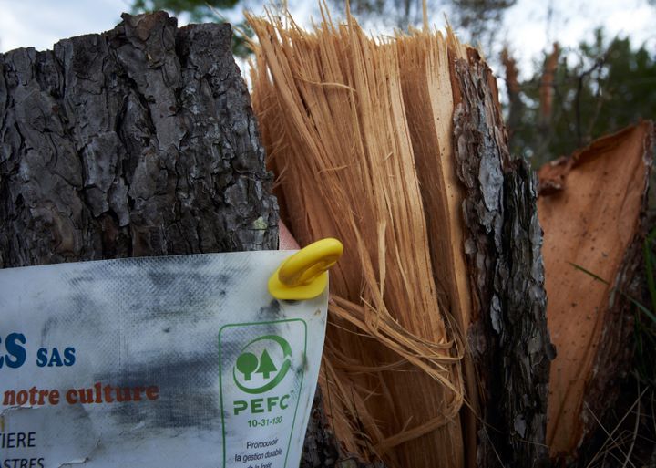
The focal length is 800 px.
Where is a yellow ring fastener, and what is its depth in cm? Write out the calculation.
Position in the image: (305, 271)
Edges: (273, 296), (341, 243)
Size in pixels = √((341 − 273)² + (296 − 243)²) = 86 px
True size ≈ 4.4 cm
Distance = focal length × true size / size in pixels = 800 × 4.4 / 86 = 40.9 cm
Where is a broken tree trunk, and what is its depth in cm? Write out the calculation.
Position in the image: (593, 275)
Edges: (571, 455), (607, 138)
Size in pixels = √((607 − 571)² + (455 − 138)²) = 319 px
True size ≈ 24.6 cm
Distance = focal length × true size / size in pixels = 800 × 24.6 / 319 = 61.7 cm
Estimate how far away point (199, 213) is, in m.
0.419
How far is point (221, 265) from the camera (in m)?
0.407
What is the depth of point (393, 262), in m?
0.478
